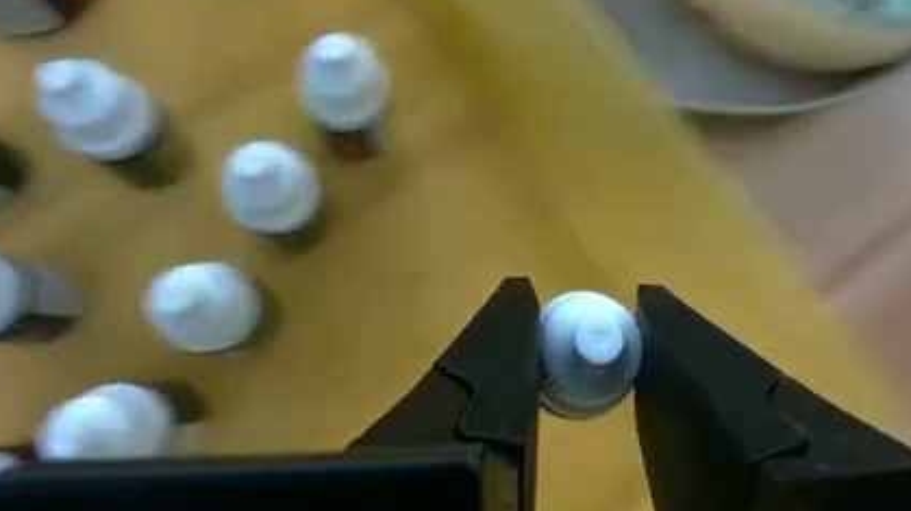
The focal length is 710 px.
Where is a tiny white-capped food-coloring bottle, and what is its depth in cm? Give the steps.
Location: (590, 333)
Edge pixels: (591, 292), (591, 416)
Apparent size = 416 - 292 = 124 px
Real size: about 1.6 cm
Depth = focal length * real size / apparent size = 710 * 1.6 / 124 = 9.2 cm
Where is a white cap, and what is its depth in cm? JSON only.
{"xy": [344, 75], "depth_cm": 14.3}
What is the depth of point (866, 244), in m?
0.20
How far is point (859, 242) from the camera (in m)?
0.20
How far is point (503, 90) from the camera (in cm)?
18.8
